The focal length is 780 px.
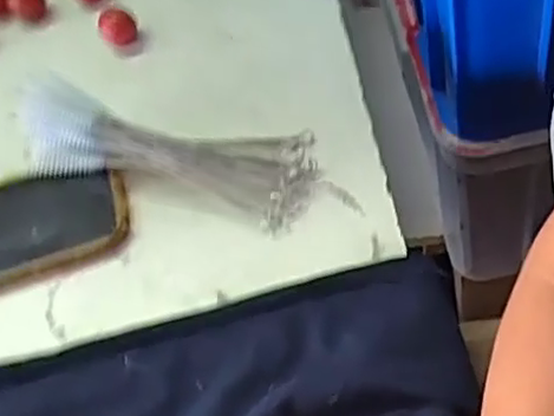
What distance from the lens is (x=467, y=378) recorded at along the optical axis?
0.428 m

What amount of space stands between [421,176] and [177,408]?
0.532m

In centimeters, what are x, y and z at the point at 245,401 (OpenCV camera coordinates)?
(-1.7, 10.8, 44.2)

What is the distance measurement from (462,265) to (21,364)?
0.453 metres

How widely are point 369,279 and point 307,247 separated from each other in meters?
0.045

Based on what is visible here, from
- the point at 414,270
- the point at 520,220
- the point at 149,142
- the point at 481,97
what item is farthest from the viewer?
the point at 520,220

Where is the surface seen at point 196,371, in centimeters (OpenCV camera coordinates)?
(-4.6, 9.6, 46.8)

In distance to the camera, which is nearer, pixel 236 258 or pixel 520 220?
pixel 236 258

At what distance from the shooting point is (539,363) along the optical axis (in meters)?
0.337

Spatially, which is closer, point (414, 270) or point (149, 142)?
point (414, 270)

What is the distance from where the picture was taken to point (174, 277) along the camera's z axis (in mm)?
511

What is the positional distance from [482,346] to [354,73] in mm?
212

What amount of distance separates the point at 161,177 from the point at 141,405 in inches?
6.07

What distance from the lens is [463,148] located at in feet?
2.024

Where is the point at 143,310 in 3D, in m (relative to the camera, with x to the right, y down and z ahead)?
(-0.081, 0.064, 0.500)

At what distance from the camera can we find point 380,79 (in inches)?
41.64

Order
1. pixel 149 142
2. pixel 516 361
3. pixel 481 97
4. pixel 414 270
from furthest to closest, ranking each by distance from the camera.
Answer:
1. pixel 481 97
2. pixel 149 142
3. pixel 414 270
4. pixel 516 361

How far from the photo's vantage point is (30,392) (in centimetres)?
48.4

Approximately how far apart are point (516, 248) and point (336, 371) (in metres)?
0.382

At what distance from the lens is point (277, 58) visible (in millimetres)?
611

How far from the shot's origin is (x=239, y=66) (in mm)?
607

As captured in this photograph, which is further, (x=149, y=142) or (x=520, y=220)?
(x=520, y=220)

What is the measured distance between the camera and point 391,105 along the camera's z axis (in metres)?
1.043
